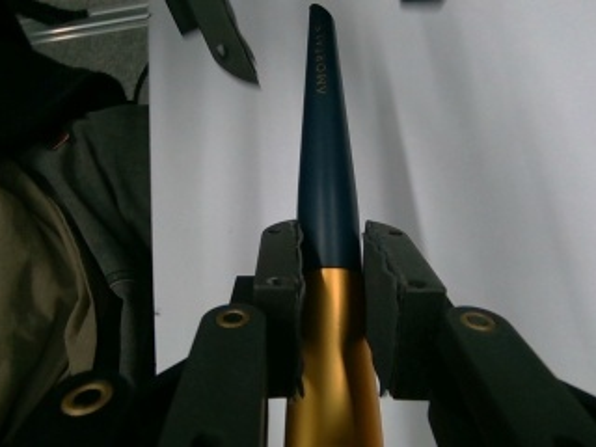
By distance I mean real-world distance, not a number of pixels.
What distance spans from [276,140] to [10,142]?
0.203 meters

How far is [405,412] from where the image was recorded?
0.189m

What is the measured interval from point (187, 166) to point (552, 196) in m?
0.201

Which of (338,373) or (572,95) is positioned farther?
(572,95)

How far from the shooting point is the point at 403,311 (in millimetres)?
69

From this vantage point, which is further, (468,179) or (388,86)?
(388,86)

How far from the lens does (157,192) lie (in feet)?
0.766

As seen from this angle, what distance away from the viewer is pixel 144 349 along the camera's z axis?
259 mm

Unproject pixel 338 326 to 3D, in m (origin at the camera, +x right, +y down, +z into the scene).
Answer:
(0.008, 0.021, 0.082)

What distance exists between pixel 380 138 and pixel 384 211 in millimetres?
44

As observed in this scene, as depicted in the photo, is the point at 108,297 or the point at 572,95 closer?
the point at 572,95

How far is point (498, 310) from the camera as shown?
199 millimetres

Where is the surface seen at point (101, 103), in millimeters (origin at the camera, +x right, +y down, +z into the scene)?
(-176, -108, 358)

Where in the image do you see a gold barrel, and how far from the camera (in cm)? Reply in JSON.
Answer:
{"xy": [334, 354], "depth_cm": 8.0}

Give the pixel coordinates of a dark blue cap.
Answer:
(325, 140)

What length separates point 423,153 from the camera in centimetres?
22.8

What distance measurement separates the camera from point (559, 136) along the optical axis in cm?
22.3

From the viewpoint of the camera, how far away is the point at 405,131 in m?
0.233

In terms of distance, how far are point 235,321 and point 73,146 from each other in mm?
304
